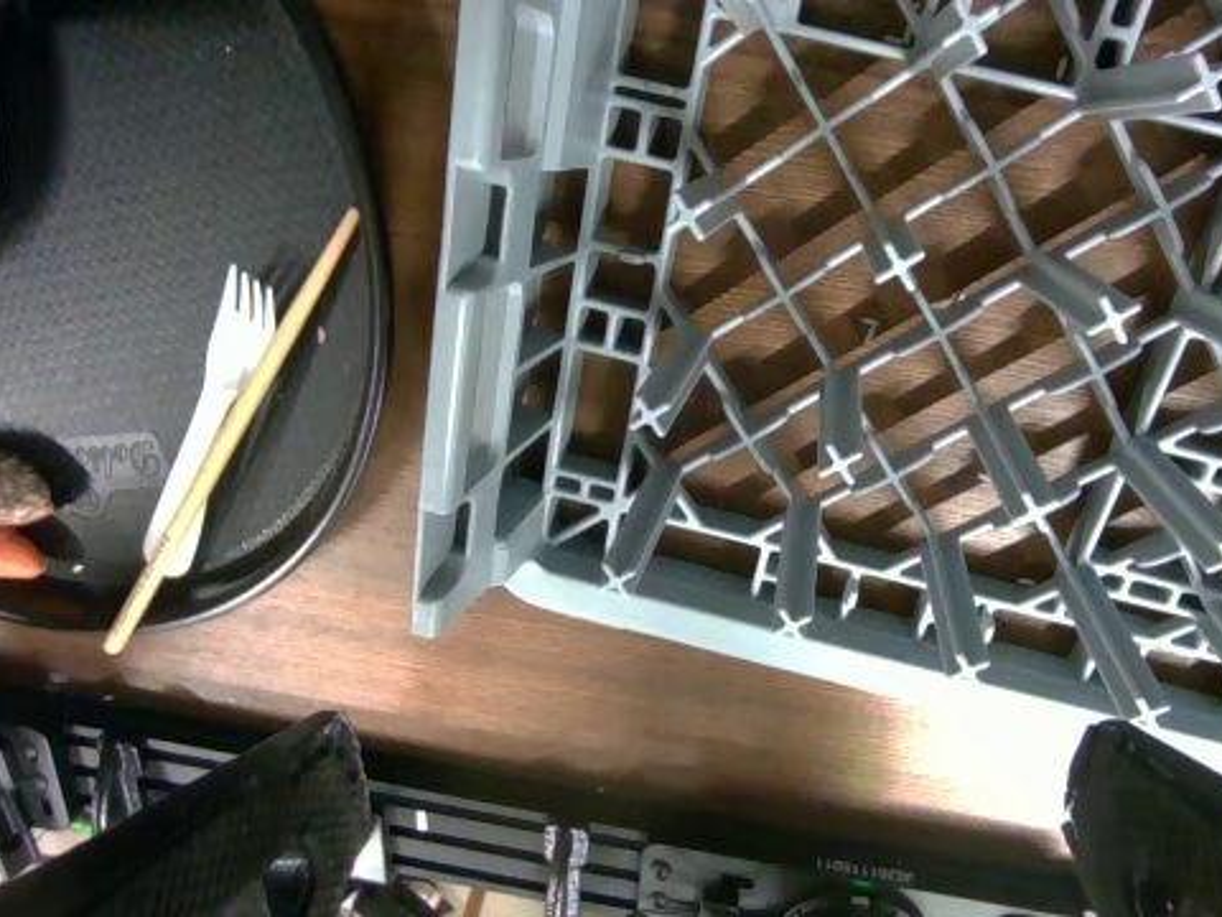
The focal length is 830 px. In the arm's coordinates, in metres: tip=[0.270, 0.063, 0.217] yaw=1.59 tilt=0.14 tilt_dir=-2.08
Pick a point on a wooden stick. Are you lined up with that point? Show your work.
Wooden stick: at (294, 322)
Going straight down, the gripper lands at: (794, 337)
Offset right in the image ≈ -0.194 m
Offset up in the image ≈ 0.002 m
Image right, in the arm's axes = (cos(yaw), sin(yaw)) = (cos(1.59), sin(1.59)) = (-0.019, 1.000)
Image up, in the arm's axes = (-sin(yaw), cos(yaw)) = (-1.000, -0.019)
Move = offset right × image right + offset up × image up = -0.194 × (-0.019, 1.000) + 0.002 × (-1.000, -0.019) = (0.002, -0.194) m
New position = tip + move = (0.270, 0.063) + (0.002, -0.194) = (0.272, -0.131) m
Length of the move = √(0.002² + (-0.194)²) = 0.194 m
Lined up (within 0.02 m)? 0.194 ≥ 0.02, so no
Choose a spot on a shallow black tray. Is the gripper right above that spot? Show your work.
Shallow black tray: at (179, 174)
Going straight down, the gripper lands at: (794, 337)
Offset right in the image ≈ -0.235 m
Offset up in the image ≈ 0.057 m
Image right, in the arm's axes = (cos(yaw), sin(yaw)) = (cos(1.59), sin(1.59)) = (-0.019, 1.000)
Image up, in the arm's axes = (-sin(yaw), cos(yaw)) = (-1.000, -0.019)
Move = offset right × image right + offset up × image up = -0.235 × (-0.019, 1.000) + 0.057 × (-1.000, -0.019) = (-0.053, -0.236) m
New position = tip + move = (0.270, 0.063) + (-0.053, -0.236) = (0.217, -0.173) m
Length of the move = √((-0.053)² + (-0.236)²) = 0.242 m
Lined up (within 0.02 m)? 0.242 ≥ 0.02, so no
